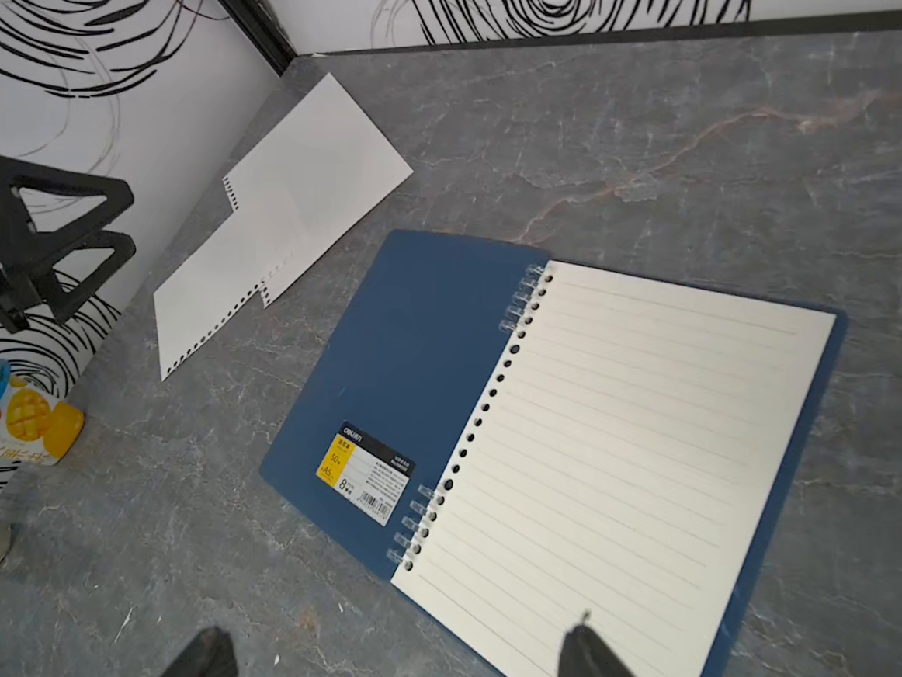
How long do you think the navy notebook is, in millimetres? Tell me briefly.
Measured along its longest side, the navy notebook is about 294 mm.
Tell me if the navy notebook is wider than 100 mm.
Yes.
